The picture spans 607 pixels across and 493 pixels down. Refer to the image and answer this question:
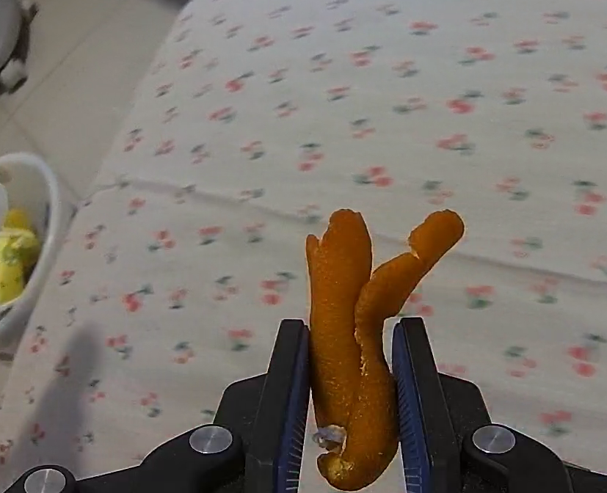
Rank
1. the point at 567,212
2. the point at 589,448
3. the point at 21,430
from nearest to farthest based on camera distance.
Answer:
the point at 589,448, the point at 567,212, the point at 21,430

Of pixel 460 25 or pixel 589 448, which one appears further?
pixel 460 25

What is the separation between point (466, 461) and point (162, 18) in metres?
1.090

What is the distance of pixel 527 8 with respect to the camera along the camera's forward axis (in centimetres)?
30.1

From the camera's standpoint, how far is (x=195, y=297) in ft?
0.956

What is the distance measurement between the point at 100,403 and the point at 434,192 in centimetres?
21.2

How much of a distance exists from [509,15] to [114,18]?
1002mm

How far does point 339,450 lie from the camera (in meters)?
0.089

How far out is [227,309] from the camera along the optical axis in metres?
0.281

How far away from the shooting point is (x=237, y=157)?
325mm

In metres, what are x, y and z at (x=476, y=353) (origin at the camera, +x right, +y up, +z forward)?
(0.074, -0.048, 0.227)

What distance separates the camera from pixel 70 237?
36.0cm

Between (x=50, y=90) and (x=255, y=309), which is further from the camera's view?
(x=50, y=90)

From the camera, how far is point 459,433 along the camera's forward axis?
0.071 m

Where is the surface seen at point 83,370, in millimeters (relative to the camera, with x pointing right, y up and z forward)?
(-128, -74, 296)

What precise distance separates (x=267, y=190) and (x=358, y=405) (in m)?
0.226

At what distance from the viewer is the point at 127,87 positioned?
3.047ft

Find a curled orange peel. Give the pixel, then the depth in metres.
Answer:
[356,356], 0.095 metres
